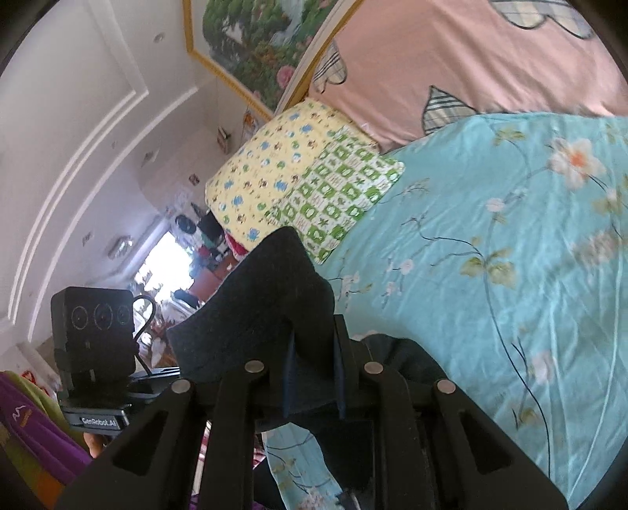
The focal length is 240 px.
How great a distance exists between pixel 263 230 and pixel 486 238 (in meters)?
0.581

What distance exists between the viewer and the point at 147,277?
426.3cm

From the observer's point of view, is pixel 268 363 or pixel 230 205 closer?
pixel 268 363

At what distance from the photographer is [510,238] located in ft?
0.749

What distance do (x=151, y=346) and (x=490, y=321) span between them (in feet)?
17.107

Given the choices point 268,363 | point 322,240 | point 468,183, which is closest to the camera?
point 268,363

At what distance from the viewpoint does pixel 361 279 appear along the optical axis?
0.432m

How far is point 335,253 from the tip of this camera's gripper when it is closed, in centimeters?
45.3

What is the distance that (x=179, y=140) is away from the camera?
2.422 meters

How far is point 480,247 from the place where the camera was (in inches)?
10.34

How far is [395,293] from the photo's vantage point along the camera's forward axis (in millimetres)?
342

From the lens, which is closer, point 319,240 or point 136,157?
point 319,240

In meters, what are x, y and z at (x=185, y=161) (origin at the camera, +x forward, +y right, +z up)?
(2.722, -1.674, 1.291)

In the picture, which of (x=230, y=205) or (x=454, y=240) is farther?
(x=230, y=205)

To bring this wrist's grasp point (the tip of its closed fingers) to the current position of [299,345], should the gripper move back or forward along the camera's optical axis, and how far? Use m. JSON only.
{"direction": "back", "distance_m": 0.020}

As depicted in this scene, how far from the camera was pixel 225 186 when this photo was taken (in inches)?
28.78

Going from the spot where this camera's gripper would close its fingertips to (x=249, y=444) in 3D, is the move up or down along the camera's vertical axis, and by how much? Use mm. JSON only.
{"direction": "down", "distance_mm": 17}

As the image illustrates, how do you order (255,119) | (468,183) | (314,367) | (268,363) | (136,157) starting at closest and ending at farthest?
(268,363), (314,367), (468,183), (255,119), (136,157)

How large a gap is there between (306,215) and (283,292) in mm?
534

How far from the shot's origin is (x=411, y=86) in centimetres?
40.3

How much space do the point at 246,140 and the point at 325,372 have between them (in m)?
2.485

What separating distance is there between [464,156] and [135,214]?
165.67 inches

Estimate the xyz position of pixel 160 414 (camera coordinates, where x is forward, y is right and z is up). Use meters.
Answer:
(0.054, -0.049, -0.050)

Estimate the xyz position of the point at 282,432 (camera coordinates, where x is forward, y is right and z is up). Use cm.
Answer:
(29.0, -4.4, -25.9)

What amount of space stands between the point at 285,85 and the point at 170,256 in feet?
13.903

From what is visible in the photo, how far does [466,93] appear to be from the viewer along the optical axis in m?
0.320

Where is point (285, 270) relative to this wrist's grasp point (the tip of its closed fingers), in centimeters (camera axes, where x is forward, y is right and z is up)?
(-1.5, -1.3, 3.1)
